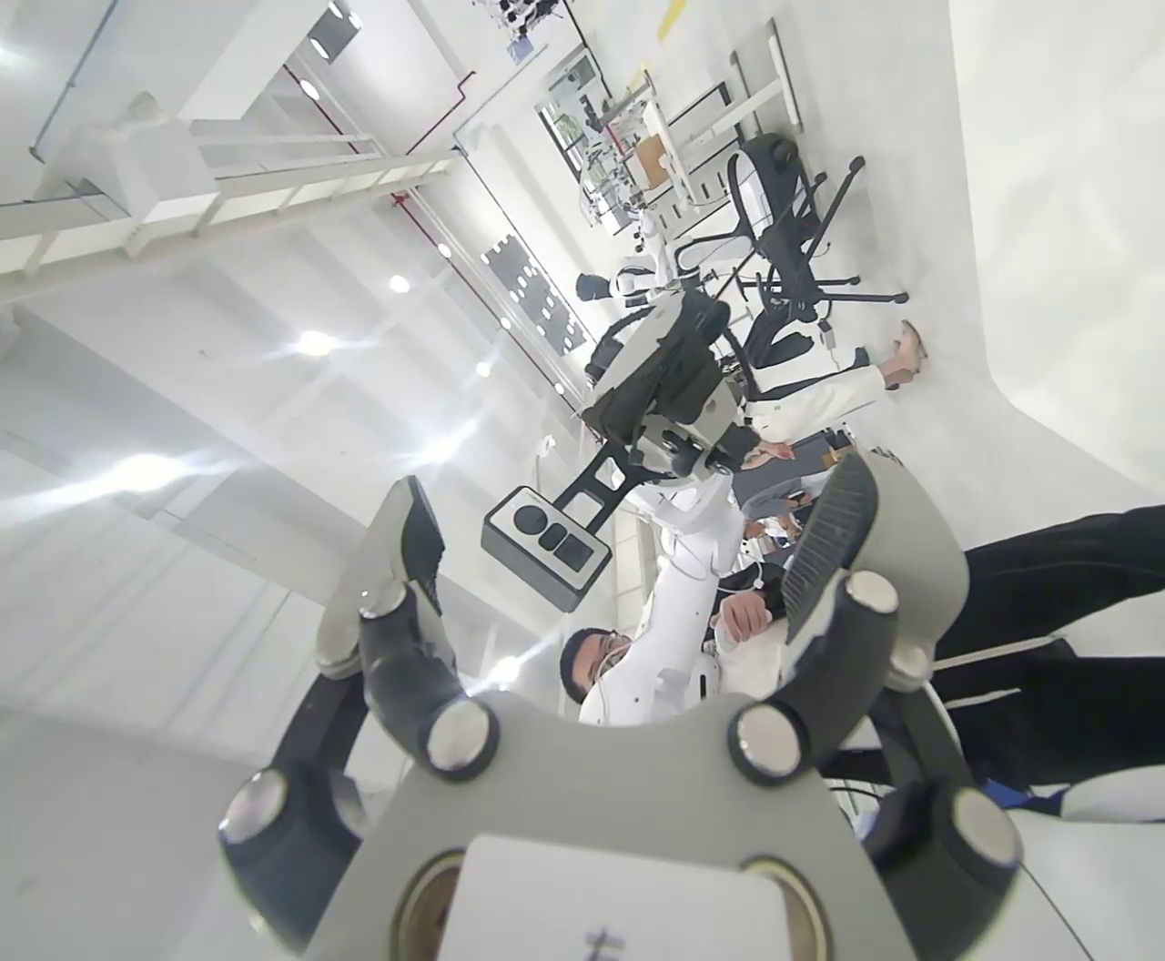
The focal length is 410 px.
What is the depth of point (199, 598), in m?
3.078
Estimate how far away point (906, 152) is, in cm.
143.0
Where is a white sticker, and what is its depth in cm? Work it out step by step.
Pixel: (528, 899)
Opposite edges: (455, 898), (783, 898)
Size in the image = 783 − 455 = 328 px
Physical size ≈ 3.7 cm
Depth = focal length × physical size / size in the image = 410 × 3.7 / 328 = 4.6 cm
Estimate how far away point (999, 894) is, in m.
0.053
